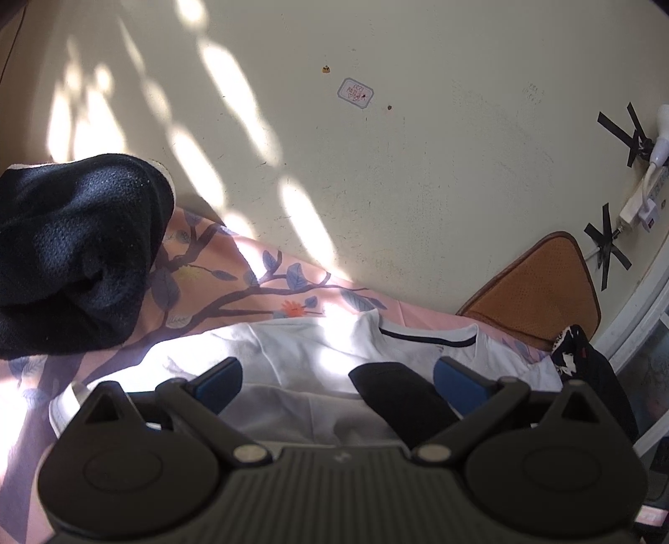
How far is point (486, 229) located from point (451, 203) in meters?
0.068

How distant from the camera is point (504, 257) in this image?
40.3cm

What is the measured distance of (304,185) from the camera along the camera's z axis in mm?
327

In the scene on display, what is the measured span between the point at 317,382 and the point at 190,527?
19.1cm

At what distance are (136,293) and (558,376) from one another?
47.8 cm

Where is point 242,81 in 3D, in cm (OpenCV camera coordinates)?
(-10.0, -21.0, 25.4)

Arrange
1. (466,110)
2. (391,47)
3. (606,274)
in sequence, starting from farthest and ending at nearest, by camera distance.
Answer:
(606,274) > (466,110) > (391,47)

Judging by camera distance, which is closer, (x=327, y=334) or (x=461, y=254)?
(x=327, y=334)

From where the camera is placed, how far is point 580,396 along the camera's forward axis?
0.235ft

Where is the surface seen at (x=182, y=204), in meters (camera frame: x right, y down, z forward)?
(-0.185, -0.098, 0.321)

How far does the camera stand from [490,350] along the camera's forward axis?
0.396m

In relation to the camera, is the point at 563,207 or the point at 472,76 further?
the point at 563,207

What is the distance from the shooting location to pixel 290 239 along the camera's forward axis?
1.187 feet

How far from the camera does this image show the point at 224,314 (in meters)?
0.248

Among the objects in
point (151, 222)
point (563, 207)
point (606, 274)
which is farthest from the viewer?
point (606, 274)

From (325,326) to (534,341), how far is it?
1.324ft

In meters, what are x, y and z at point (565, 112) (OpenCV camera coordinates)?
(0.296, -0.234, 0.284)

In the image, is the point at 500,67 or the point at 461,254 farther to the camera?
the point at 461,254

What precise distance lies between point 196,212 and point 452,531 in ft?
1.213

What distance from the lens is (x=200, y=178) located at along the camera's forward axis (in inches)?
12.13

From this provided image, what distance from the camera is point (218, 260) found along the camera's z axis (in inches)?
11.91

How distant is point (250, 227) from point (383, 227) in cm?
15.7

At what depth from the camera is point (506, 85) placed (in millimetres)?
269
